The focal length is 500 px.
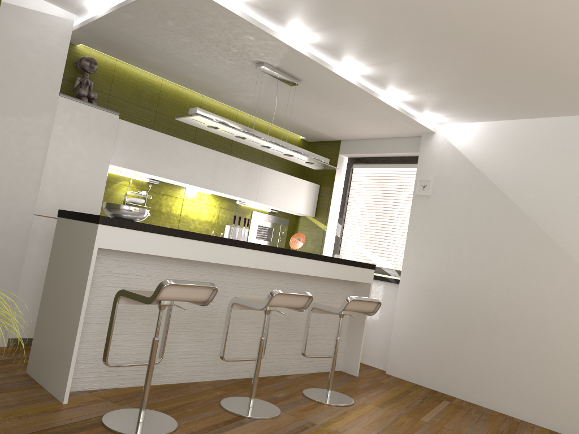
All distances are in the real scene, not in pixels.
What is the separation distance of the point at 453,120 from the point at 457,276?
63.5 inches

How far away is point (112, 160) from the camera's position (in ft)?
15.1

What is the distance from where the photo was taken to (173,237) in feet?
11.2

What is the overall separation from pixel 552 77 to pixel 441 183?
1.72 meters

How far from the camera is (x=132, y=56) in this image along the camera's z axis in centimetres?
469

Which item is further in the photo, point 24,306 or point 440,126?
point 440,126

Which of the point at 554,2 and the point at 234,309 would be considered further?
the point at 234,309

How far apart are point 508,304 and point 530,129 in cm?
168

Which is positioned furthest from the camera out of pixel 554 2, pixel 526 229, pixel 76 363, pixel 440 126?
pixel 440 126

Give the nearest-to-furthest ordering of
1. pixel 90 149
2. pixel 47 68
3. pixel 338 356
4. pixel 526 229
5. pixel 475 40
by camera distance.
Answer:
pixel 475 40 < pixel 47 68 < pixel 90 149 < pixel 526 229 < pixel 338 356

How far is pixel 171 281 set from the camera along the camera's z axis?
2670mm

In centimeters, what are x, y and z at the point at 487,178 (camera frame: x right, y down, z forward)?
(197, -38, 499)

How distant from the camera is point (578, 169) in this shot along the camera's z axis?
4430 mm

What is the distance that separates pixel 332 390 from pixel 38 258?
8.84ft

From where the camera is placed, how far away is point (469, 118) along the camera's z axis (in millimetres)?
5102

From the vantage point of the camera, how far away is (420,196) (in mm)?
5480

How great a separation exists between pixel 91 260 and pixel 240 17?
1.92m

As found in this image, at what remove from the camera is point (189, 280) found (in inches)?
149

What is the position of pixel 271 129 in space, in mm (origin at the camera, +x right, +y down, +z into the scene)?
(-228, -1120, 6430)

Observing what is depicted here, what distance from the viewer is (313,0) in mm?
3284

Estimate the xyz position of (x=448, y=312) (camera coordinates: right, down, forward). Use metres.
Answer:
(1.60, 0.96, 5.03)

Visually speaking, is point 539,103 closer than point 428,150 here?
Yes

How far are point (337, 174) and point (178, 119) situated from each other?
3.03 m
